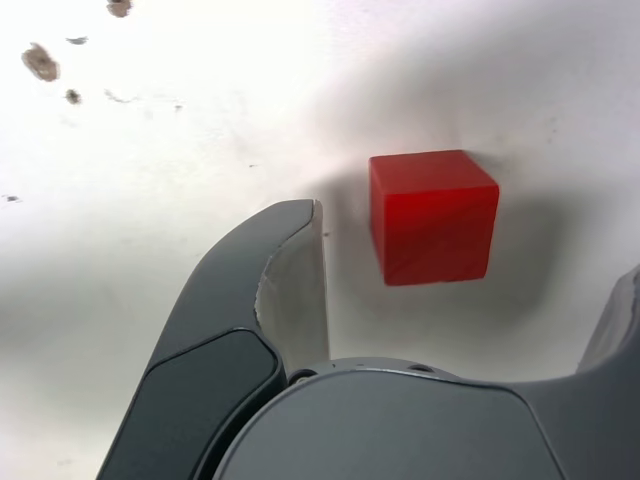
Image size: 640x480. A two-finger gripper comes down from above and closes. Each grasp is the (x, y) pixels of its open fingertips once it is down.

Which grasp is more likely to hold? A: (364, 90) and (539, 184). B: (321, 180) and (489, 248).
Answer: B

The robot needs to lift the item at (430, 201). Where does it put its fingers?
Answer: [[377, 281], [408, 101]]

